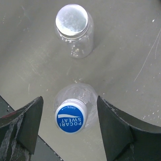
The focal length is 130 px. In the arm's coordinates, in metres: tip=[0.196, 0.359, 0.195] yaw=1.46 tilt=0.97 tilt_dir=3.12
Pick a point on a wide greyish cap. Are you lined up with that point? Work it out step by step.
Wide greyish cap: at (71, 19)
Where the gripper would land, going straight down: (70, 99)
Gap right in the picture ≈ -0.006 m
Gap up in the picture ≈ 0.122 m
Picture right, in the arm's axes = (cos(yaw), sin(yaw)) = (cos(1.46), sin(1.46)) = (0.111, 0.994)
Picture up, in the arm's axes = (-sin(yaw), cos(yaw)) = (-0.994, 0.111)
Move = gap right · picture right + gap up · picture up = -0.006 · (0.111, 0.994) + 0.122 · (-0.994, 0.111) = (-0.122, 0.008) m
New position = tip + move = (0.196, 0.359) + (-0.122, 0.008) = (0.074, 0.367) m
Length of the move = √((-0.122)² + 0.008²) = 0.122 m
Lined up (within 0.02 m)? 0.122 ≥ 0.02, so no
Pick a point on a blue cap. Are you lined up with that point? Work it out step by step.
Blue cap: at (71, 119)
Where the gripper would land, going straight down: (70, 99)
Gap right in the picture ≈ 0.006 m
Gap up in the picture ≈ -0.016 m
Picture right, in the arm's axes = (cos(yaw), sin(yaw)) = (cos(1.46), sin(1.46)) = (0.111, 0.994)
Picture up, in the arm's axes = (-sin(yaw), cos(yaw)) = (-0.994, 0.111)
Move = gap right · picture right + gap up · picture up = 0.006 · (0.111, 0.994) + (-0.016) · (-0.994, 0.111) = (0.017, 0.004) m
New position = tip + move = (0.196, 0.359) + (0.017, 0.004) = (0.213, 0.363) m
Length of the move = √(0.017² + 0.004²) = 0.017 m
Lined up (within 0.02 m)? 0.017 < 0.02, so yes
